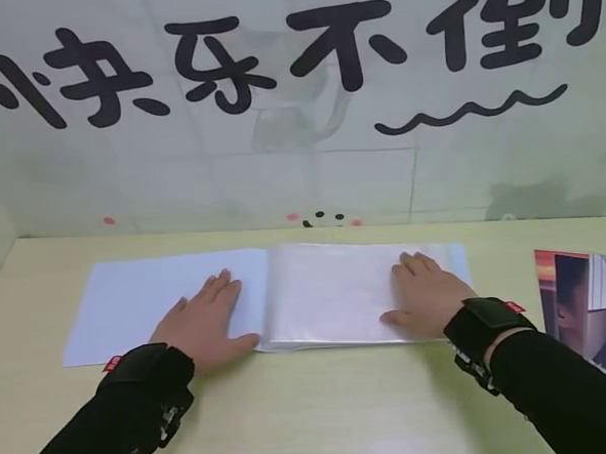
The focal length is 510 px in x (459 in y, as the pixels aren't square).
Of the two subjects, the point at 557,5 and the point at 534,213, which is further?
the point at 534,213

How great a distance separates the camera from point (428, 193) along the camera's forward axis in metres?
0.638

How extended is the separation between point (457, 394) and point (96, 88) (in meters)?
0.504

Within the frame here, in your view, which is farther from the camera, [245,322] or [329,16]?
[245,322]

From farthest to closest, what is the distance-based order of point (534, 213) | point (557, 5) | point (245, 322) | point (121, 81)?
point (534, 213), point (245, 322), point (121, 81), point (557, 5)

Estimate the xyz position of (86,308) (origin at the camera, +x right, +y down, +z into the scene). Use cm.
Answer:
(-25.2, 10.4, 63.9)

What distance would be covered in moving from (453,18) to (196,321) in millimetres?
416

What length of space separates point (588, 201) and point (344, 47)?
404 mm

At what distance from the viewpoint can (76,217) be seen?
0.677m

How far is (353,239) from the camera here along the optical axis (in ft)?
2.175

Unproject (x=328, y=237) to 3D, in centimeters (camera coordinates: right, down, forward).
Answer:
(3.4, 1.5, 66.8)

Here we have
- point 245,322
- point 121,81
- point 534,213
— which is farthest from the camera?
point 534,213

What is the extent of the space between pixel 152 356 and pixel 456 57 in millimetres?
414

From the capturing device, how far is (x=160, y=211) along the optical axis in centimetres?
67.3

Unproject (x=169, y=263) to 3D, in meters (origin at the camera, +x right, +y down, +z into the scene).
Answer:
(-0.161, 0.049, 0.649)

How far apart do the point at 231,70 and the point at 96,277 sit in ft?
1.100

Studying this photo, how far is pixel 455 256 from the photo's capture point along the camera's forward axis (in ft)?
2.078

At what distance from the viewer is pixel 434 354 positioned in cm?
55.8

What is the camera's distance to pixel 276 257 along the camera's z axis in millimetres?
642

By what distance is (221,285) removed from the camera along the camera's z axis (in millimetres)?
617

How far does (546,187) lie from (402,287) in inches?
9.73

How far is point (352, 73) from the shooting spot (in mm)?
494

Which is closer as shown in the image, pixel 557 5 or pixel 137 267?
pixel 557 5
